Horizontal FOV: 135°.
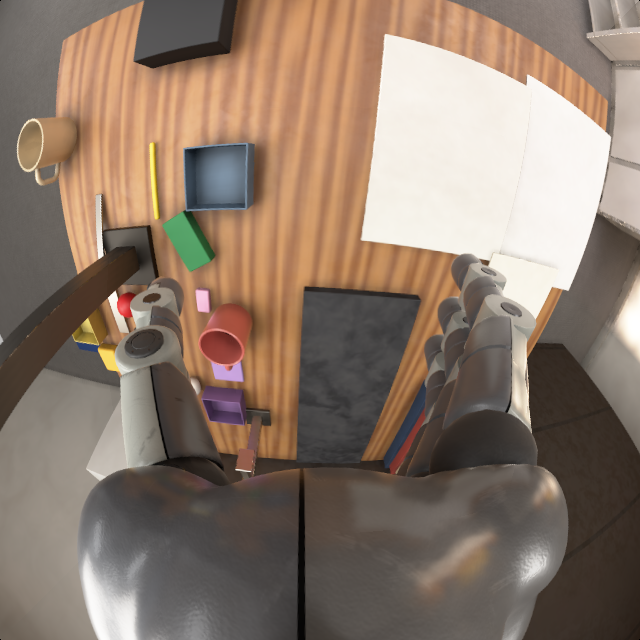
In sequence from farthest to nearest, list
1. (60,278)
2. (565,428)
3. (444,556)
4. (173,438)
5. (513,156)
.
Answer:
(60,278) → (565,428) → (513,156) → (173,438) → (444,556)

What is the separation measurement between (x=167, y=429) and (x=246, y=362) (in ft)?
1.808

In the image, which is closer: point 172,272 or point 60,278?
point 172,272

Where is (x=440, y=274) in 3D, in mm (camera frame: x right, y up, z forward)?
(229, 86, 478)

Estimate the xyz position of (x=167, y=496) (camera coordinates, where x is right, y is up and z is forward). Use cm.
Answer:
(-2.5, -2.9, 3.4)

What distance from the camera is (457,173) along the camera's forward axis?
0.363m

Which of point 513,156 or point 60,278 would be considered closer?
point 513,156

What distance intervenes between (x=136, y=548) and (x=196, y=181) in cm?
46.4

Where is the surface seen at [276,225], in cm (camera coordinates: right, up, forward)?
(-7.2, 15.6, 42.6)

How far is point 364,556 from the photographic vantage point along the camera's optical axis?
20mm

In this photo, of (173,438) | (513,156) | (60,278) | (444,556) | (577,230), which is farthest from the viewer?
(60,278)

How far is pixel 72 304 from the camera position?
0.268 m

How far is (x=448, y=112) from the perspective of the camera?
0.306m

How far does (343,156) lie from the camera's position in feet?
1.193

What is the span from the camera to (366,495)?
1.17 inches

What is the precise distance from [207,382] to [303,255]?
0.414m

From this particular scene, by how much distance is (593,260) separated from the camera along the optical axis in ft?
3.895

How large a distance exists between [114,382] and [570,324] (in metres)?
3.718

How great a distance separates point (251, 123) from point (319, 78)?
0.124 metres

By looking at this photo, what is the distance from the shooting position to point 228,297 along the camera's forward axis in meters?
0.502

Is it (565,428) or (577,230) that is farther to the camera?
(565,428)

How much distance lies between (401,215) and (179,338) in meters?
0.400

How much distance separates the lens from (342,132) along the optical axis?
1.120 ft
